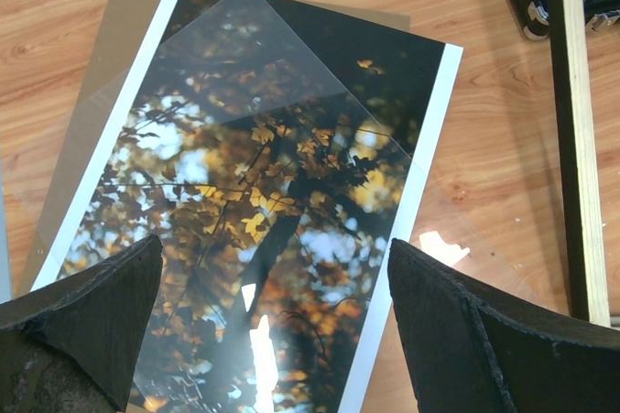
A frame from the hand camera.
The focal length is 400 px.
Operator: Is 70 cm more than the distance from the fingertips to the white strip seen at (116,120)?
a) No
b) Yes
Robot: b)
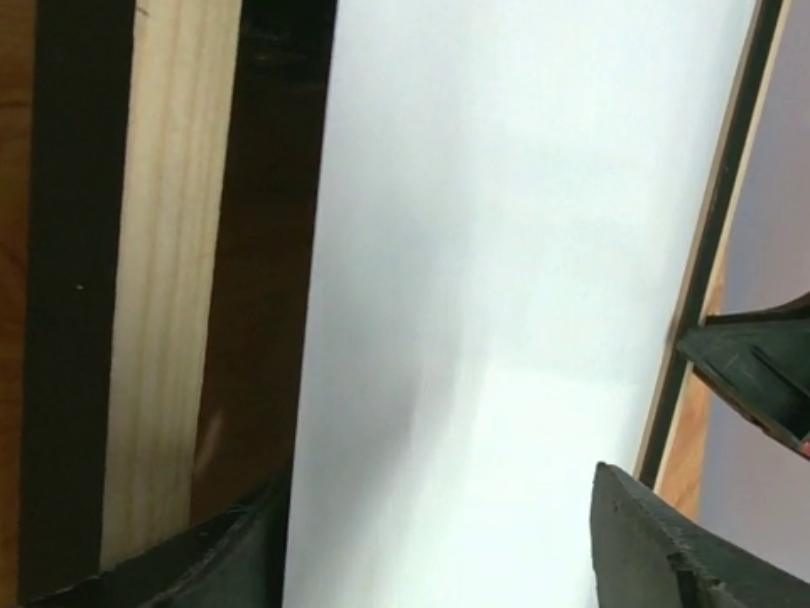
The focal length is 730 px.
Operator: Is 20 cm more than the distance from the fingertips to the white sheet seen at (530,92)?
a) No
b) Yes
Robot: b)
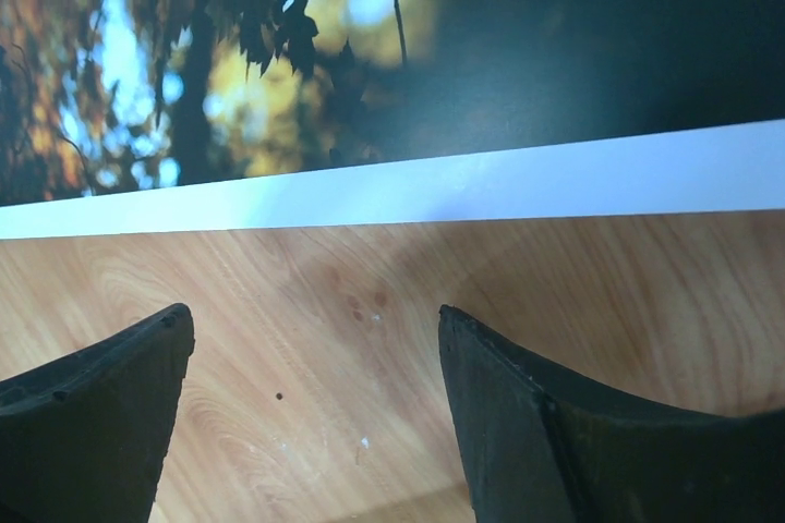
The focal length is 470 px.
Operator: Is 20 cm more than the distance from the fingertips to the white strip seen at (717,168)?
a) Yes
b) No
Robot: a)
